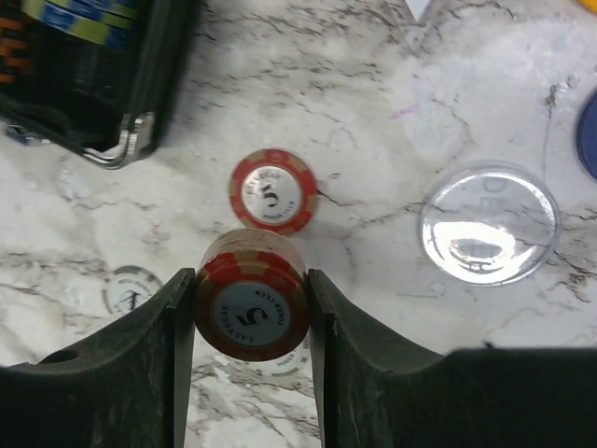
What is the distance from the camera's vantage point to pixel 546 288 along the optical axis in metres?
0.172

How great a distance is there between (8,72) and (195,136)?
7.5cm

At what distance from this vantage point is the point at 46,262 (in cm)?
22.0

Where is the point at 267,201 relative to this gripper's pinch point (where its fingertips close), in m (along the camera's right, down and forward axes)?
(0.002, -0.030, 0.031)

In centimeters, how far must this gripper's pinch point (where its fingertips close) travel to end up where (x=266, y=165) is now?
5.2

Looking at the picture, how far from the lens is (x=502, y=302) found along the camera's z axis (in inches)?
6.97

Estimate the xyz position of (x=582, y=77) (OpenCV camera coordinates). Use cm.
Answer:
(9.7, -5.1, 14.5)

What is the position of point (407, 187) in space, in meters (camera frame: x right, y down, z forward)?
(0.044, -0.015, 0.169)

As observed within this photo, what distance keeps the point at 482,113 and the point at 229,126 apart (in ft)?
0.329

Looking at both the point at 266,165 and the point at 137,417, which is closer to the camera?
the point at 137,417

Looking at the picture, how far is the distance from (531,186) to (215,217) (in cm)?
13.1

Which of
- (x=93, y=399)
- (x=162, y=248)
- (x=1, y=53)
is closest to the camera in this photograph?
(x=93, y=399)

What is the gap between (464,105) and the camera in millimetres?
155

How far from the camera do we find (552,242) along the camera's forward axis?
16.4cm

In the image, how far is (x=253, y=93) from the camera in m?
0.168

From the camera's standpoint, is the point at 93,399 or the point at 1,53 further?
the point at 1,53

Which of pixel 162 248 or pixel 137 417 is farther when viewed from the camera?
pixel 162 248

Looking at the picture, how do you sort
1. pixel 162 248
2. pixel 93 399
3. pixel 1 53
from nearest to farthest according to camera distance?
pixel 93 399
pixel 1 53
pixel 162 248

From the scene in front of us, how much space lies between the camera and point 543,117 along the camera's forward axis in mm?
151

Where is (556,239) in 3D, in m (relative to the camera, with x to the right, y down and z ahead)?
(0.100, 0.006, 0.163)

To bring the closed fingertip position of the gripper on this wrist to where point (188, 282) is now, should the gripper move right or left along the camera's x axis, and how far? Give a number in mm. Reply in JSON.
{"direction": "left", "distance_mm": 19}

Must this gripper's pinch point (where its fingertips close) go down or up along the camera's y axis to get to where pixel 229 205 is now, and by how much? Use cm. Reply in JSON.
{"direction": "up", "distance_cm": 2.8}

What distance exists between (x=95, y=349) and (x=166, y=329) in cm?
2.5

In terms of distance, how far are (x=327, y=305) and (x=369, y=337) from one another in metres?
0.024

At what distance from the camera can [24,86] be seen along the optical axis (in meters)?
0.153

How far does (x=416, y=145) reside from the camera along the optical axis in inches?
6.40

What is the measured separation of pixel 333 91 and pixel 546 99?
0.248 feet
